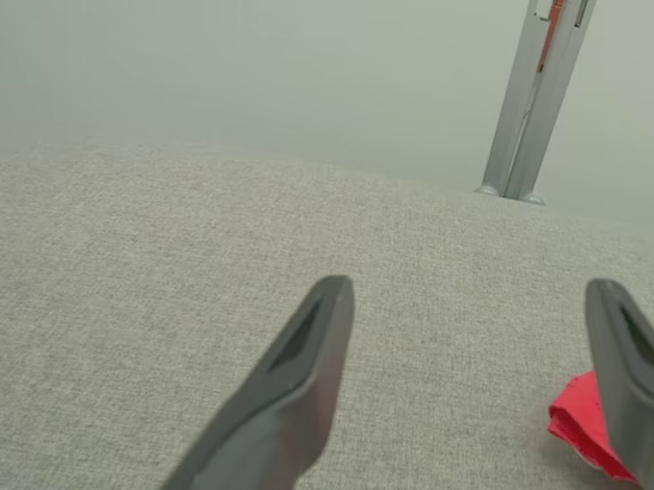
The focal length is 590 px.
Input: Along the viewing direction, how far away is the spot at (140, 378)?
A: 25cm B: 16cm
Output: A
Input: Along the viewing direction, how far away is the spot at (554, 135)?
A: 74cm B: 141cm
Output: A
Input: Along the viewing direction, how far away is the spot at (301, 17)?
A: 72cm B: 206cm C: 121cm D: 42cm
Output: A
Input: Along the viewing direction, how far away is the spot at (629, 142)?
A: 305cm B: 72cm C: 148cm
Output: B
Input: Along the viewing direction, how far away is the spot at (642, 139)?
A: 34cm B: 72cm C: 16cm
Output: B
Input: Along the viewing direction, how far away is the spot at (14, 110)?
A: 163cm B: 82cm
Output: B
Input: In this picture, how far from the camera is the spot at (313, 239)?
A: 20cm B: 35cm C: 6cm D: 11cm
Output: B
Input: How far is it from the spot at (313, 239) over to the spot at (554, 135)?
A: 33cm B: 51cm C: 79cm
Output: B
